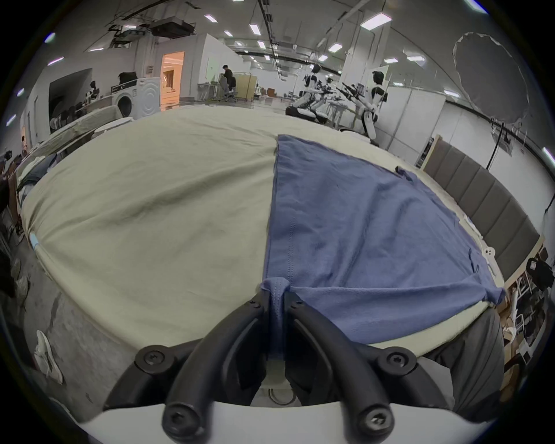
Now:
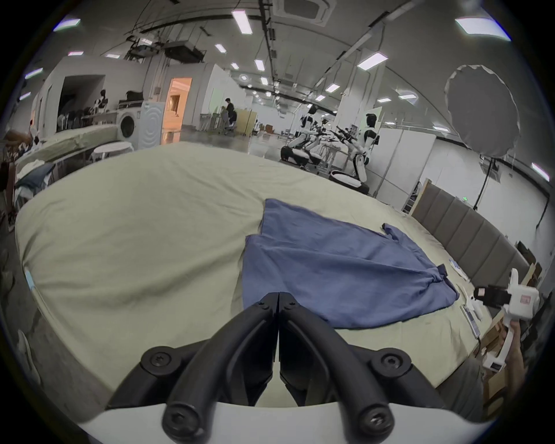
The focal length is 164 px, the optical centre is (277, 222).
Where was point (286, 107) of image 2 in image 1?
[287, 69]
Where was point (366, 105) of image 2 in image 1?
[373, 64]
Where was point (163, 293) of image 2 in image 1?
[175, 201]
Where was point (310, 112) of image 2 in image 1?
[313, 71]
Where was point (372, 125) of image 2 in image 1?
[379, 82]
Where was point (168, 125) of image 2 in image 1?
[165, 101]
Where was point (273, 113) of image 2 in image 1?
[274, 77]
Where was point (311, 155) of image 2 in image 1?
[317, 115]
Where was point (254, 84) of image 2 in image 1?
[251, 49]
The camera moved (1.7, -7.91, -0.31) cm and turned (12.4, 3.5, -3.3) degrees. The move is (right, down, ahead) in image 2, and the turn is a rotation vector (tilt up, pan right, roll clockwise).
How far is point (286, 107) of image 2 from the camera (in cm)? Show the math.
Match in image 1: (287, 69)
Lens distortion: too large to triangulate
Estimated depth ≈ 659.3 cm
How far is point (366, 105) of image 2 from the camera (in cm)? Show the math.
Match in image 1: (373, 64)
Lens distortion: too large to triangulate
Estimated depth ≈ 451.4 cm
